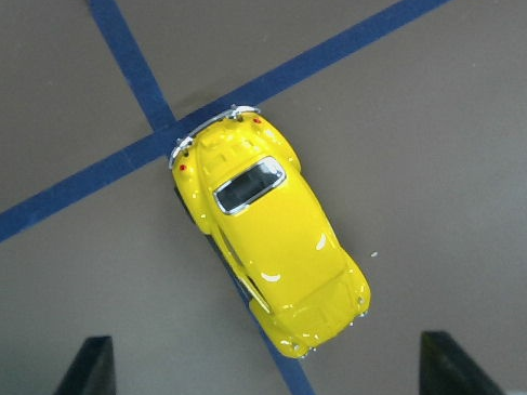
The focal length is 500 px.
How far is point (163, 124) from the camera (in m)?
0.197
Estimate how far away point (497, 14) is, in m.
0.219
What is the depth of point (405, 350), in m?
0.245
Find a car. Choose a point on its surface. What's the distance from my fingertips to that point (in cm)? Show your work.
Where the fingertips would meet: pixel (263, 344), depth ~ 16.0 cm
Car: pixel (241, 187), depth ~ 17.7 cm
Ahead = object depth - fingertip depth = 17.7 - 16.0 = 1.7 cm
Right of the fingertips ~ -0.6 cm
Down from the fingertips ~ -4.9 cm
Distance = sqrt(ahead**2 + right**2 + down**2) = sqrt(1.7**2 + (-0.6)**2 + (-4.9)**2) = 5.2 cm
